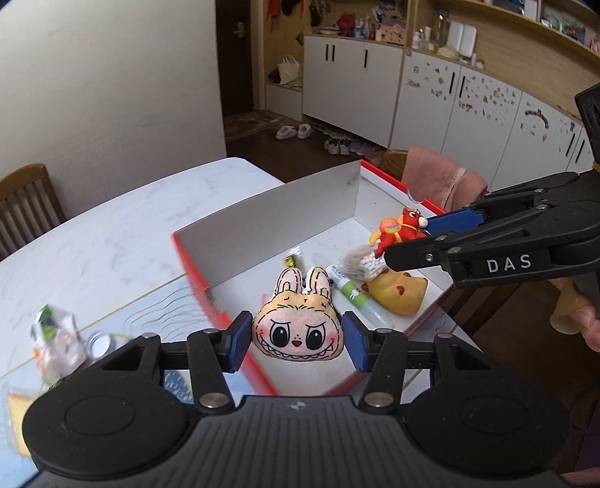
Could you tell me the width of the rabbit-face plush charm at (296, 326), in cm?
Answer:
4.2 centimetres
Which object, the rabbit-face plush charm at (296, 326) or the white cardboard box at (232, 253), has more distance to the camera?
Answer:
the white cardboard box
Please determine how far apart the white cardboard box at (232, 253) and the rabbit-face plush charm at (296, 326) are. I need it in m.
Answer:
0.212 metres
